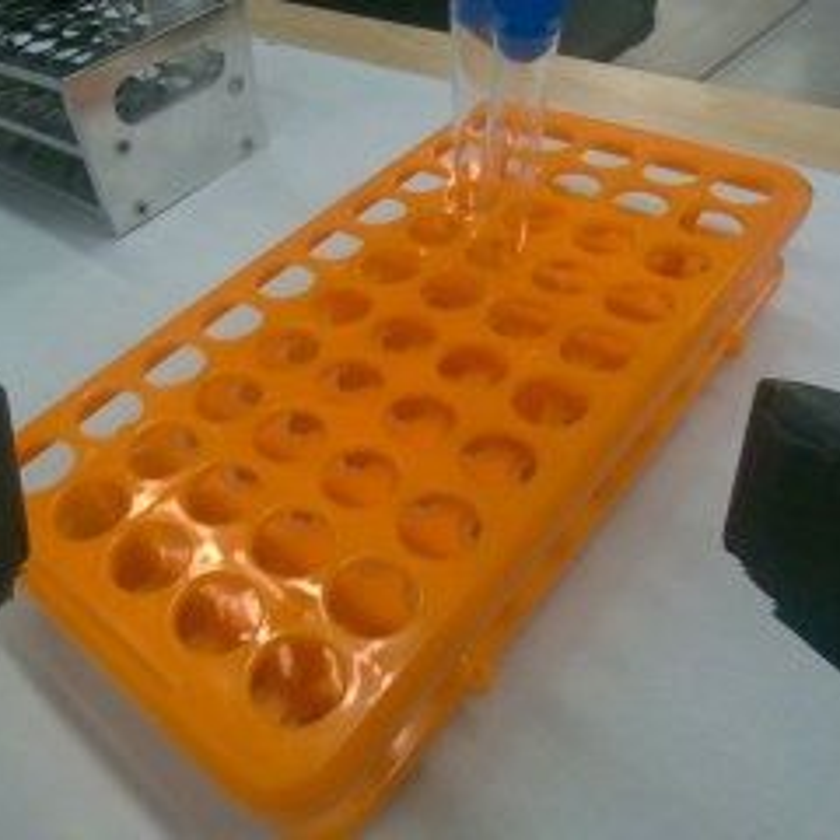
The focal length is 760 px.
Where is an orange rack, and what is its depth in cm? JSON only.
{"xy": [344, 463], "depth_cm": 18.1}
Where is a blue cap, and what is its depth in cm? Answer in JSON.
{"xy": [526, 36], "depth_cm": 16.7}
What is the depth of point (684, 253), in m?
0.219
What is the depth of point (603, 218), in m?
0.232
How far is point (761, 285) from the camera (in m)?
0.240
